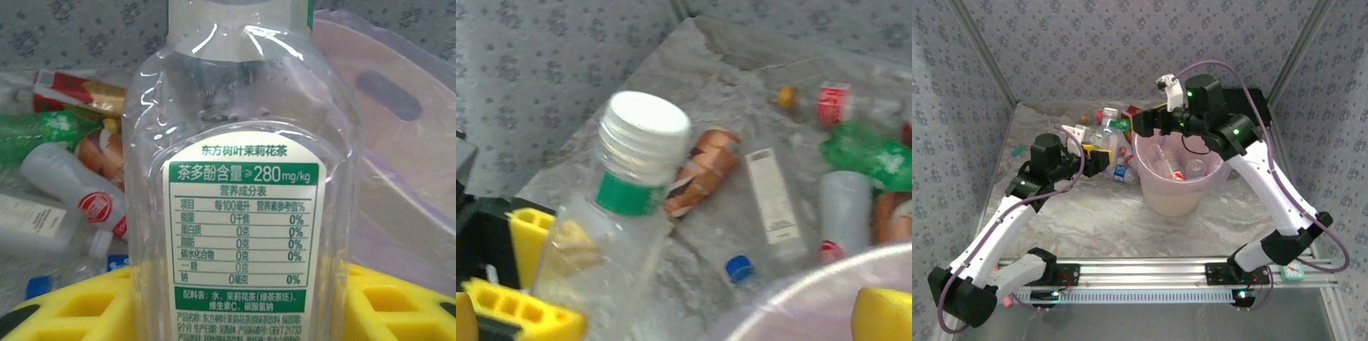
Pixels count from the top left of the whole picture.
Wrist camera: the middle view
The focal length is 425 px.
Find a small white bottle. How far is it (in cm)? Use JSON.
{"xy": [845, 210], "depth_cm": 45.1}
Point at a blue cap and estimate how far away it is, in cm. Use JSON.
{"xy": [739, 267], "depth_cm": 48.0}
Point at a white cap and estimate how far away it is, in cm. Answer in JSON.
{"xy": [646, 123], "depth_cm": 18.3}
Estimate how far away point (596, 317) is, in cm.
22.1
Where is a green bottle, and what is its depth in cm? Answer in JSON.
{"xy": [880, 162], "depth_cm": 46.4}
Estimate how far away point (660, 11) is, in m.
0.872
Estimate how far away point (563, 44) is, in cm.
75.5
